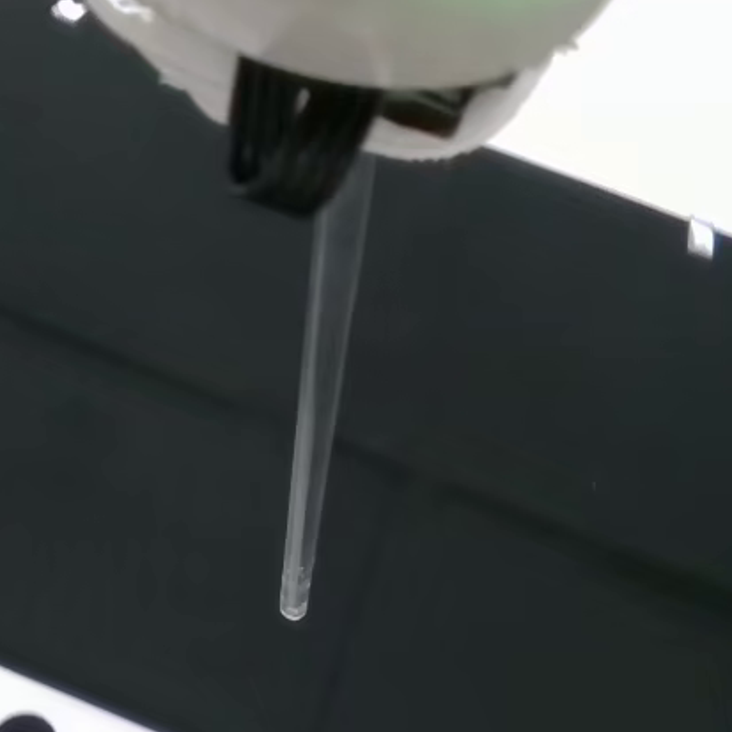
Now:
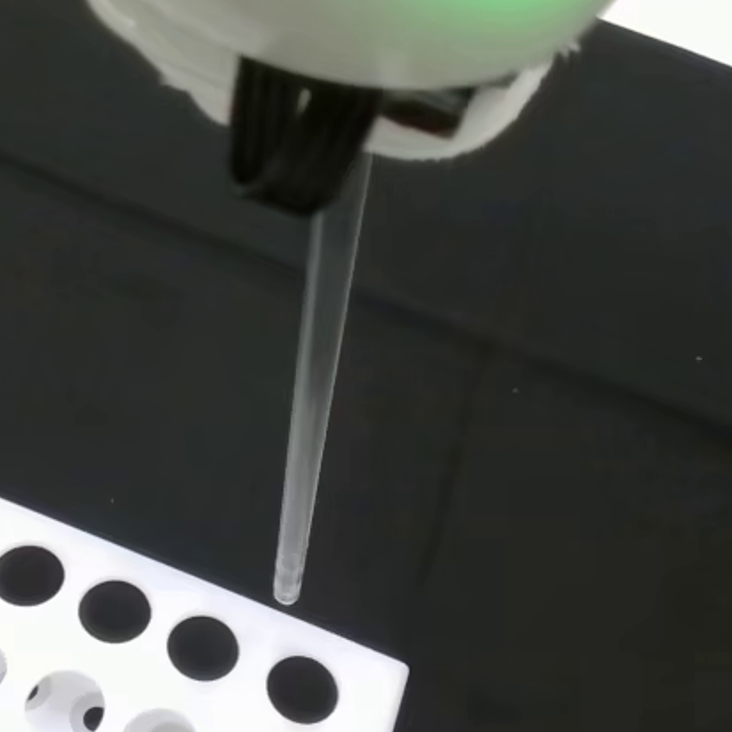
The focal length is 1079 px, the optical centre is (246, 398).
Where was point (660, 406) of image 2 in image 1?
[556, 528]
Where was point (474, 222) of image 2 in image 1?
[390, 350]
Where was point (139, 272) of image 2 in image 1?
[74, 399]
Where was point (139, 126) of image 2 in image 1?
[81, 259]
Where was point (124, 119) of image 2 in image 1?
[68, 252]
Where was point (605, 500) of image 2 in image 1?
[501, 620]
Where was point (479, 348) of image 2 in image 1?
[390, 472]
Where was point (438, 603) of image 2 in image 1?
[341, 720]
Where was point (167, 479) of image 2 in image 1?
[91, 601]
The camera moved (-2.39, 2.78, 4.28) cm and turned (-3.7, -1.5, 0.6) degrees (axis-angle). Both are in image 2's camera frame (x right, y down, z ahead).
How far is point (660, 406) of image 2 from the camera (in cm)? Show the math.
Same point in image 1: (556, 528)
Lens distortion: small
Without the rotation = (556, 528) rotated by (3.7, 1.5, -0.6) degrees = (586, 455)
Shift in x = 586 - 660 = -74 px
Pixels from centre = 586 - 246 = 340 px
Depth = (focal length · move right - pixels from centre · move ahead) / shift = (1079 · (-2.39) - 340 · 4.28) / (-74) = (-2578.81 - 1455.2) / (-74) = -4034.01 / (-74) = 54.5 cm
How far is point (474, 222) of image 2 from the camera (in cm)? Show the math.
Same point in image 1: (390, 350)
Lens distortion: small
Without the rotation = (390, 350) rotated by (3.7, 1.5, -0.6) degrees = (419, 278)
Shift in y = 278 - 222 = 56 px
Pixels from centre = 278 - 398 = -120 px
Depth = (focal length · move down - pixels from centre · move ahead) / shift = (1079 · 2.78 - (-120) · 4.28) / 56 = (2999.62 - (-513.6)) / 56 = 3513.22 / 56 = 62.7 cm
